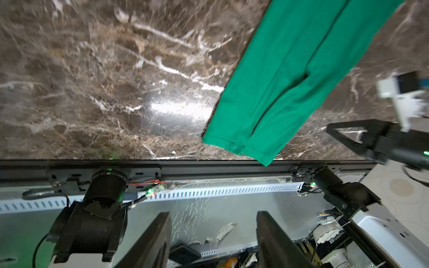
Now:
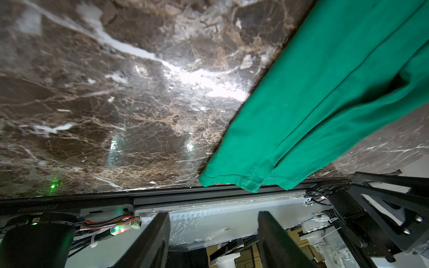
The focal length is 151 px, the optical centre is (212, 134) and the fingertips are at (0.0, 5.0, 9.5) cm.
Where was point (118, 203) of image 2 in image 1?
[152, 166]
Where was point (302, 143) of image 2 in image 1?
[265, 116]
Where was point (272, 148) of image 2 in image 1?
[247, 118]
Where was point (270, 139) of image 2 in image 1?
[245, 109]
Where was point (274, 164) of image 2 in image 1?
[250, 133]
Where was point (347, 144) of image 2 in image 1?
[298, 123]
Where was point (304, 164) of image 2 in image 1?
[273, 140]
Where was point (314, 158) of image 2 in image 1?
[278, 134]
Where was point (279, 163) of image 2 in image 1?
[253, 132]
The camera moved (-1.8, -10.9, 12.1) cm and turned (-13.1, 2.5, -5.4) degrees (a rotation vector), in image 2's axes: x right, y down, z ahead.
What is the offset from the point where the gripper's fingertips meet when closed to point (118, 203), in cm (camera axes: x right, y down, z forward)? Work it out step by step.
Same point in image 1: (152, 166)
Lens distortion: small
Without the rotation = (152, 166) rotated by (13.1, -2.5, 5.4) degrees = (144, 125)
Parallax in y = 125 - 203 = -78 px
Pixels from centre = 125 - 134 = -9 px
Depth = (focal length · move down - pixels from centre · move ahead) / parallax = (151 · (-10.9) - (-9) · 12.1) / (-78) = (-1645.9 - (-108.9)) / (-78) = -1537 / (-78) = 19.7 cm
Right of the camera ≈ -12.4 cm
Down from the camera ≈ 8.5 cm
From the fingertips = (right, down, depth) - fingertips = (-12.4, 8.5, 19.7) - (0.0, 5.0, 9.5) = (-12.4, 3.5, 10.2) cm
Between the fingers? no
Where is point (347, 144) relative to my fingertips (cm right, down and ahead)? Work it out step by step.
Same point in image 1: (298, 123)
Lens distortion: small
Without the rotation = (298, 123) rotated by (13.1, -2.5, 5.4) degrees = (295, 96)
Parallax in x = 295 - 347 = -52 px
Pixels from centre = 295 - 212 = 83 px
Depth = (focal length · move right - pixels from centre · move ahead) / parallax = (151 · (-1.8) - 83 · 12.1) / (-52) = (-271.8 - 1004.3) / (-52) = -1276.1 / (-52) = 24.5 cm
Right of the camera = (x - centre x) · depth / focal length = (347 - 212) · 24.5 / 151 = 21.9 cm
Down from the camera = (y - centre y) · depth / focal length = (144 - 134) · 24.5 / 151 = 1.6 cm
From the fingertips = (right, down, depth) - fingertips = (21.9, 1.6, 24.5) - (0.0, 5.0, 9.5) = (21.9, -3.4, 15.0) cm
Between the fingers? no
